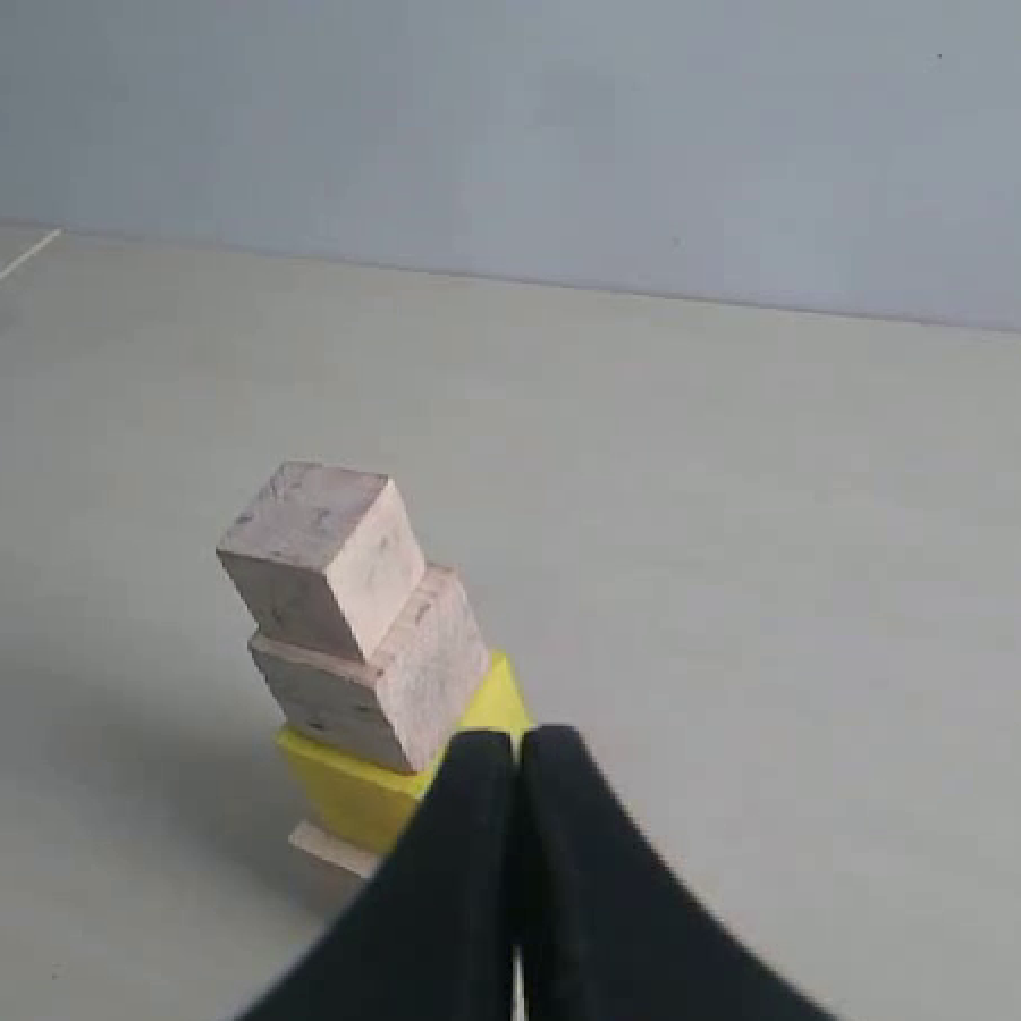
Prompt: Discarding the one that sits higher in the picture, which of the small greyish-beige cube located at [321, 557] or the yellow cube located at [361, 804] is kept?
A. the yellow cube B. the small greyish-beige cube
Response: A. the yellow cube

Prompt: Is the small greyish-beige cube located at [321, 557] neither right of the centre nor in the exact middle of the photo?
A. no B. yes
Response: B. yes

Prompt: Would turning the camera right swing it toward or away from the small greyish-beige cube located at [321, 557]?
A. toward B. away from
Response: B. away from

